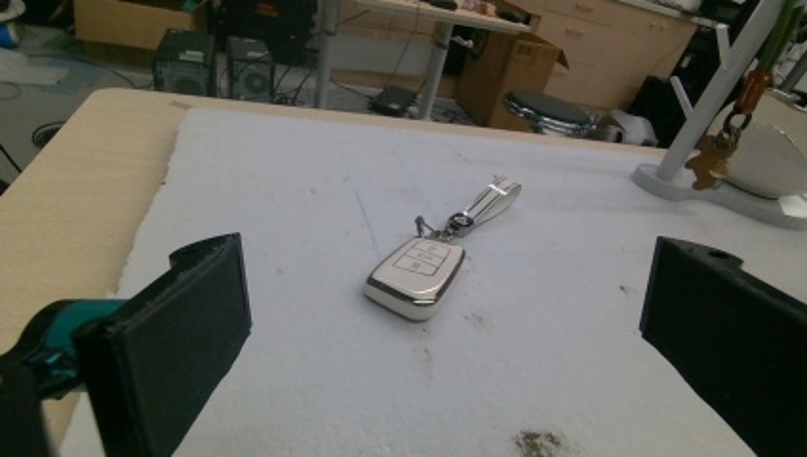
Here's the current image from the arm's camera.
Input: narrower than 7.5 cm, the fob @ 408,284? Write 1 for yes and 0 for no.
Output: 1
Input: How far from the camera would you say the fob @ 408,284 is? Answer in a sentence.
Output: The depth of the fob @ 408,284 is 22.0 cm.
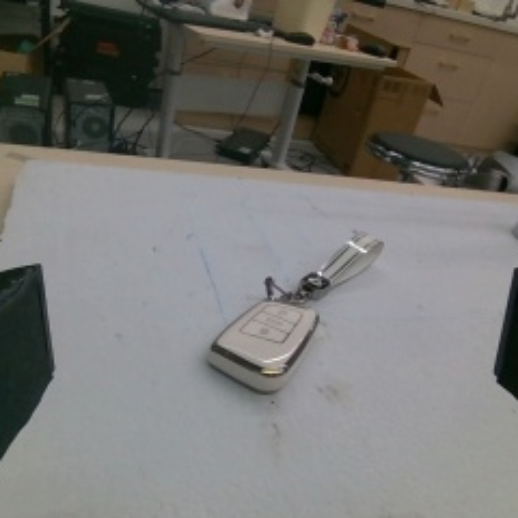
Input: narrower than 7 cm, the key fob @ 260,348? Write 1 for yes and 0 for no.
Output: 1
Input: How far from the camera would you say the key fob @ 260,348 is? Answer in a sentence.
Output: The depth of the key fob @ 260,348 is 23.2 cm.
